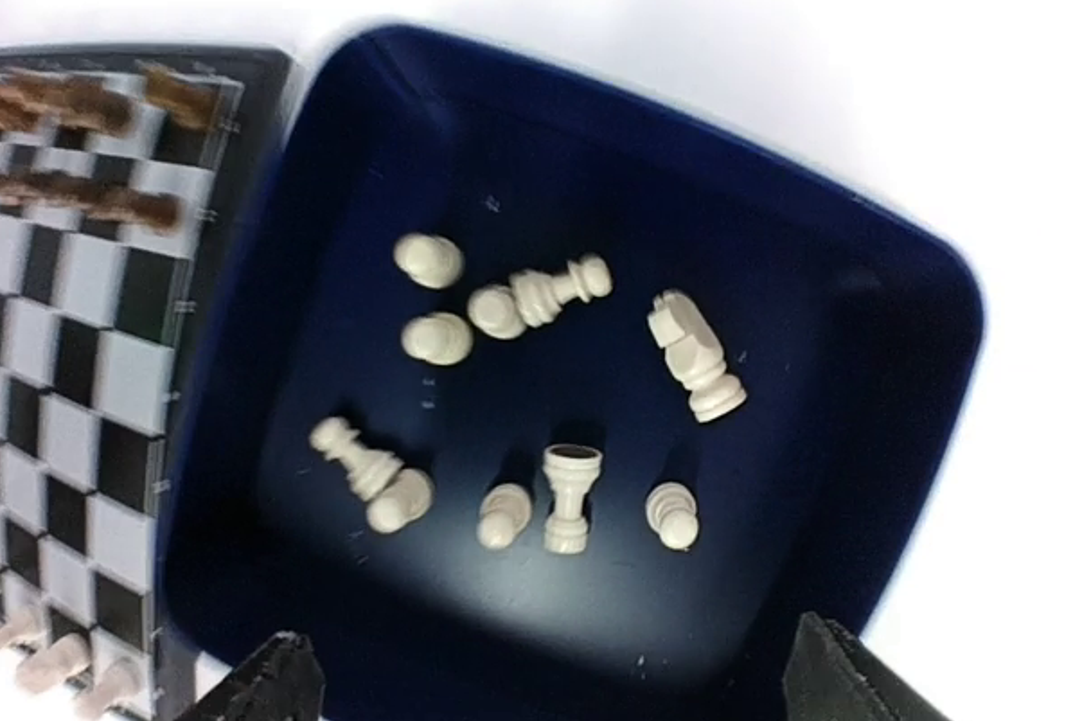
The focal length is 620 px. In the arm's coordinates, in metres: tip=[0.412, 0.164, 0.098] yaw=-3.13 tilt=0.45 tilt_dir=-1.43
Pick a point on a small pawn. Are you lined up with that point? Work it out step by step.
Small pawn: pixel (507, 507)
Where the gripper would land: (571, 523)
Error right in the image ~ -0.019 m
Error up in the image ~ 0.005 m
Image right, in the arm's axes = (cos(yaw), sin(yaw)) = (cos(-3.13), sin(-3.13)) = (-1.000, -0.012)
Image up, in the arm's axes = (-sin(yaw), cos(yaw)) = (0.012, -1.000)
Move = error right * image right + error up * image up = -0.019 * (-1.000, -0.012) + 0.005 * (0.012, -1.000) = (0.019, -0.005) m
Goal = tip + move = (0.412, 0.164) + (0.019, -0.005) = (0.431, 0.159) m
Length of the move = sqrt(0.019**2 + (-0.005)**2) = 0.01965 m
Lined up (within 0.02 m)? 0.01965 < 0.02, so yes
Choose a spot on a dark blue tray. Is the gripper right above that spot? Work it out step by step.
Dark blue tray: pixel (619, 664)
Where the gripper would land: (571, 523)
Error right in the image ~ 0.016 m
Error up in the image ~ -0.056 m
Image right, in the arm's axes = (cos(yaw), sin(yaw)) = (cos(-3.13), sin(-3.13)) = (-1.000, -0.012)
Image up, in the arm's axes = (-sin(yaw), cos(yaw)) = (0.012, -1.000)
Move = error right * image right + error up * image up = 0.016 * (-1.000, -0.012) + (-0.056) * (0.012, -1.000) = (-0.017, 0.056) m
Goal = tip + move = (0.412, 0.164) + (-0.017, 0.056) = (0.395, 0.220) m
Length of the move = sqrt((-0.017)**2 + 0.056**2) = 0.059 m
Lined up (within 0.02 m)? 0.059 >= 0.02, so no
